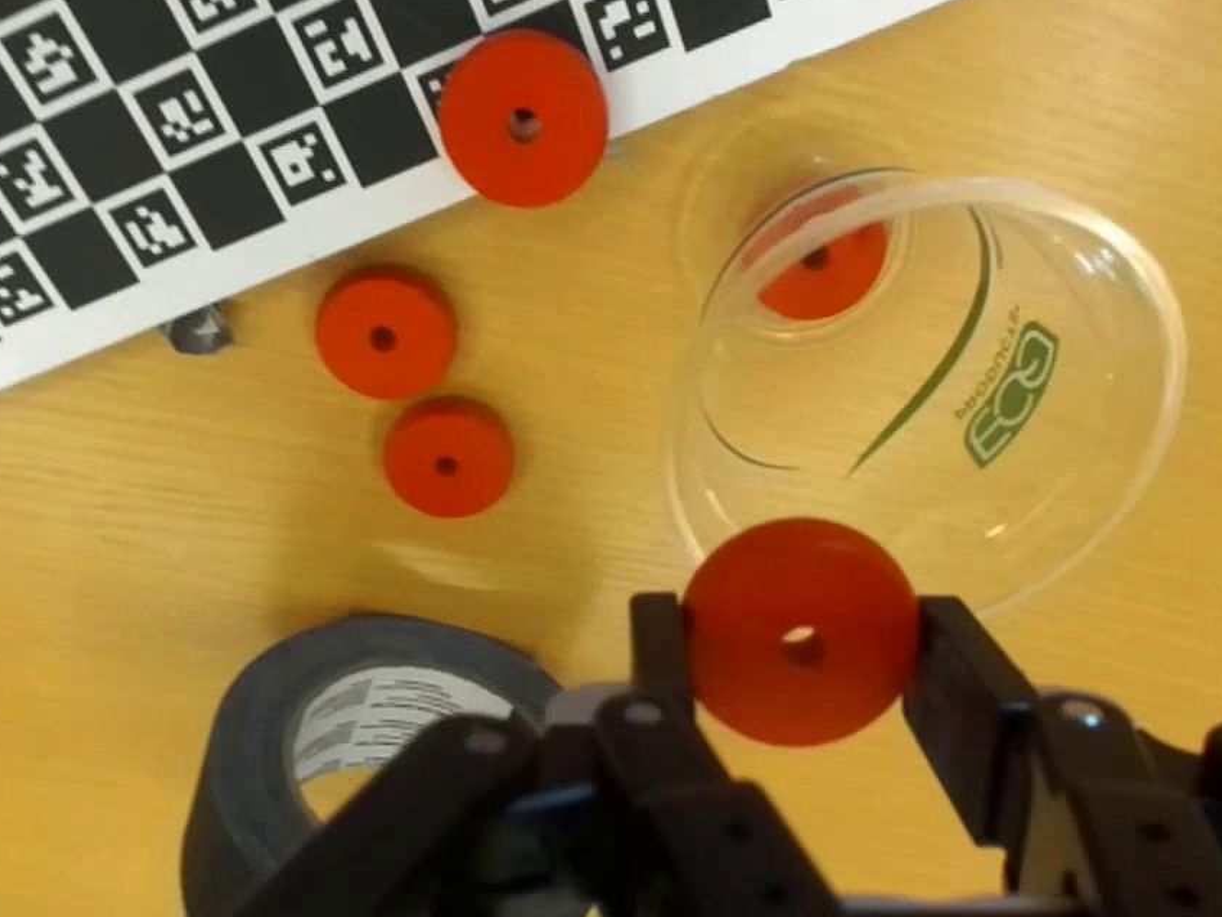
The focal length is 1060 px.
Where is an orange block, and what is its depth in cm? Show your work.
Position in the image: (799, 684)
Endpoints: (793, 519), (814, 746)
Size in pixels = √((814 − 793)² + (746 − 519)²) = 228 px
Real size ≈ 3.6 cm
Depth = focal length × real size / size in pixels = 1060 × 3.6 / 228 = 16.7 cm
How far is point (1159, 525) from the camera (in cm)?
34.7
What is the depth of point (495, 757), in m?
0.115
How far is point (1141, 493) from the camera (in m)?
0.338
